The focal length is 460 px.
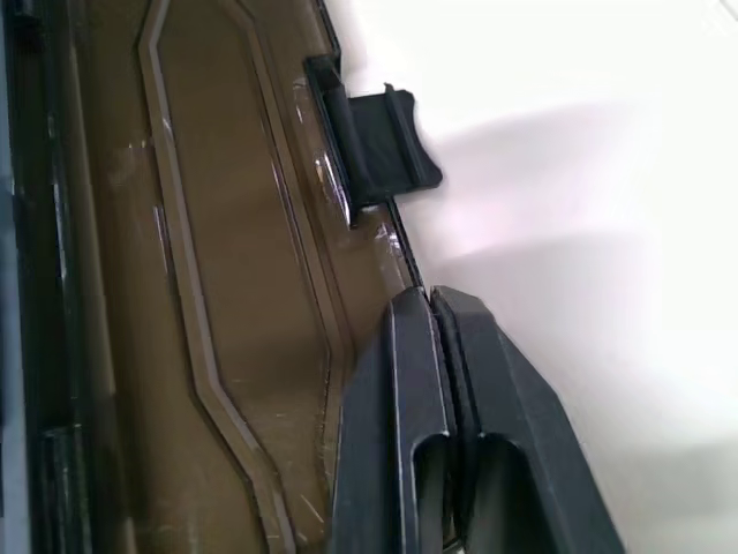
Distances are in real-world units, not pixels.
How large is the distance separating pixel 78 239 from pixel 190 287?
0.028m

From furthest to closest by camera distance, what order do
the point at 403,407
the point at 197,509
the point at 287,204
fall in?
the point at 287,204, the point at 197,509, the point at 403,407

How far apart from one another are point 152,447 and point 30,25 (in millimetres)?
121

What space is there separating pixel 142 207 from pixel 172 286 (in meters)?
0.023

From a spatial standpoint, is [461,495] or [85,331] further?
[85,331]

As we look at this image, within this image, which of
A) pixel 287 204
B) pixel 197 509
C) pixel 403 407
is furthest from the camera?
pixel 287 204

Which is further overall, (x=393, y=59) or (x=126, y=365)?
(x=393, y=59)

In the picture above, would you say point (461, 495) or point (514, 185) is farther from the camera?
point (514, 185)

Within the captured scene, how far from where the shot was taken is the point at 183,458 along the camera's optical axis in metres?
0.088

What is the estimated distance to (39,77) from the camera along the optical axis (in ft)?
0.385

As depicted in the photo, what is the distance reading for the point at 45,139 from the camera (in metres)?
0.110

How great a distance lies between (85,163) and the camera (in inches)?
4.40

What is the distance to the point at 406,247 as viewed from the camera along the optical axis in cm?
11.0

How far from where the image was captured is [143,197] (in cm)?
11.0

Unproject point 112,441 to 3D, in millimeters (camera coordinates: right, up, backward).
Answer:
(-49, -32, -87)

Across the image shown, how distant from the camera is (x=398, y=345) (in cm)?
7.1

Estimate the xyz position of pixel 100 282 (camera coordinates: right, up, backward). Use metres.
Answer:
(-0.059, -0.001, -0.100)

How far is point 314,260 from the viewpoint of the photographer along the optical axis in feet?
0.354

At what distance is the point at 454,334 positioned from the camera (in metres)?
0.072

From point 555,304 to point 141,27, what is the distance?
14.1 centimetres

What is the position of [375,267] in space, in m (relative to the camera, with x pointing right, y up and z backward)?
(0.002, 0.002, -0.108)

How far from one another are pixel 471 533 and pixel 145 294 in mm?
80

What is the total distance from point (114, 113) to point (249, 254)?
0.056 m
